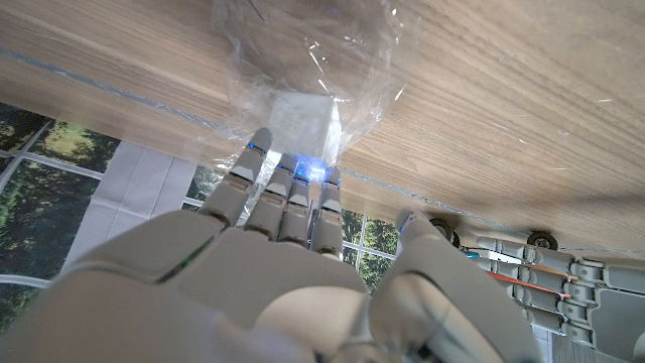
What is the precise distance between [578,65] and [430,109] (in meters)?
0.078

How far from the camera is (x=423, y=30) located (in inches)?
4.80

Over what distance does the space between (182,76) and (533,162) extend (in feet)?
1.119

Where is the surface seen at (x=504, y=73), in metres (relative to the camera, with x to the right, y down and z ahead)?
(0.107, -0.064, 0.135)

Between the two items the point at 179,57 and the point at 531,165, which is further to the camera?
the point at 531,165

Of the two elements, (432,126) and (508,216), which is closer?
(432,126)

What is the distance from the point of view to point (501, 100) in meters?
0.154

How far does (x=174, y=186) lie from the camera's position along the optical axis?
512mm

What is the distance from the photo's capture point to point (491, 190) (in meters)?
0.292

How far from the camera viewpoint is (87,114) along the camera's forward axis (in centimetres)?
36.6

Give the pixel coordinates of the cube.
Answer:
(300, 119)

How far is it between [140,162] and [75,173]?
0.368ft

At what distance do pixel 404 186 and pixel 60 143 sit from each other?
2.228ft

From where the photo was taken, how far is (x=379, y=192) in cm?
40.3

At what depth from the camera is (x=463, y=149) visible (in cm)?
22.0

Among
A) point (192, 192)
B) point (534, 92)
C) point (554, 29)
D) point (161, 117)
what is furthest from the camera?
point (192, 192)

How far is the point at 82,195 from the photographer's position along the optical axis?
1.496 feet

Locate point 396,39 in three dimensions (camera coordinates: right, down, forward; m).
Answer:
(0.041, -0.080, 0.130)
